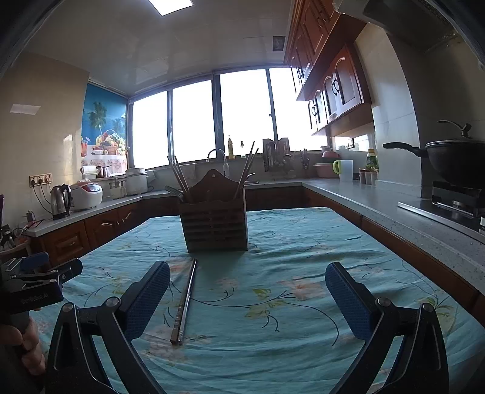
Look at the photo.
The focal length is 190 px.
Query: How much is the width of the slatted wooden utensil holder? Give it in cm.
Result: For the slatted wooden utensil holder, the width is 14.8cm.
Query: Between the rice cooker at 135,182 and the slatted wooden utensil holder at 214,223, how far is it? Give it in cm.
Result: The estimated distance from the rice cooker at 135,182 to the slatted wooden utensil holder at 214,223 is 183.1cm.
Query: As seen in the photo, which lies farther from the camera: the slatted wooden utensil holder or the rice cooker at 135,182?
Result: Measured from the camera, the farther of the slatted wooden utensil holder and the rice cooker at 135,182 is the rice cooker.
